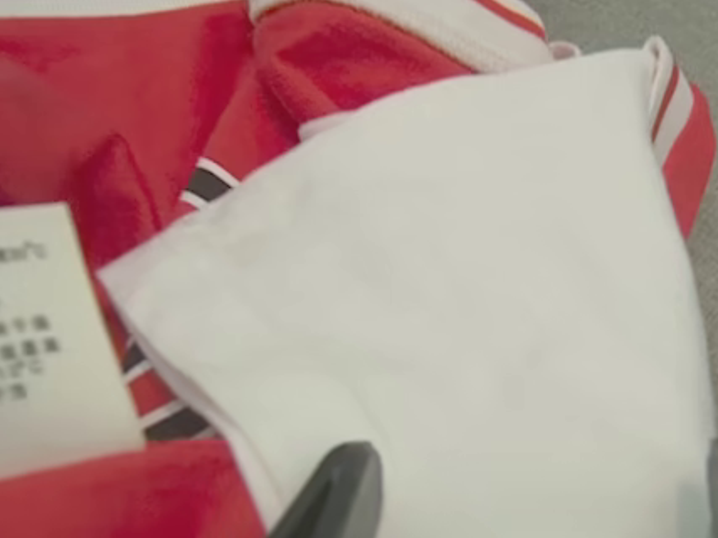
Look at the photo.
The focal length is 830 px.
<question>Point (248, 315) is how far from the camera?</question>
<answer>approximately 13.4 cm</answer>
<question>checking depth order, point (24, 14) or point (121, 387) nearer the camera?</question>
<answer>point (121, 387)</answer>
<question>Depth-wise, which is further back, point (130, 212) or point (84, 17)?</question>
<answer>point (84, 17)</answer>
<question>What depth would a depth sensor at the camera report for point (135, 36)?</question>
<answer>approximately 19.1 cm</answer>
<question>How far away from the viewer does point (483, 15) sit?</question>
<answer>approximately 18.4 cm</answer>
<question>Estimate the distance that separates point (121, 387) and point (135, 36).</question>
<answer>approximately 9.6 cm</answer>
